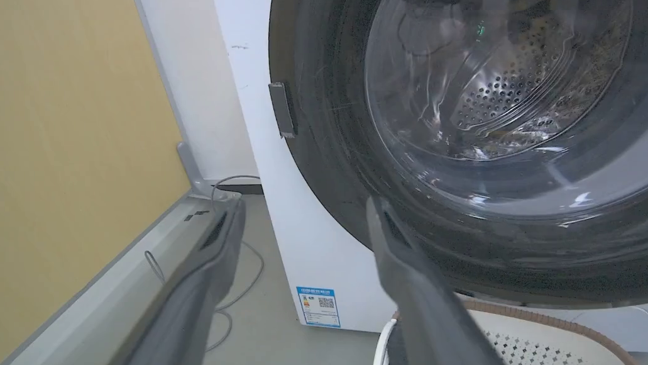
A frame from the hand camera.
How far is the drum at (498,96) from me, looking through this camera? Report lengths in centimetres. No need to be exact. 37
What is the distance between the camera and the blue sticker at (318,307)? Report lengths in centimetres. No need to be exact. 57
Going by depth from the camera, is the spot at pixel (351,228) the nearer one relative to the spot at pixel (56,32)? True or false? True.
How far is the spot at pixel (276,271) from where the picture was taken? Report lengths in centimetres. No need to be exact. 80
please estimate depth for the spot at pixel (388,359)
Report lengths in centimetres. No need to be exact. 41
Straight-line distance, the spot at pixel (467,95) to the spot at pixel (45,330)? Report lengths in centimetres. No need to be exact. 94
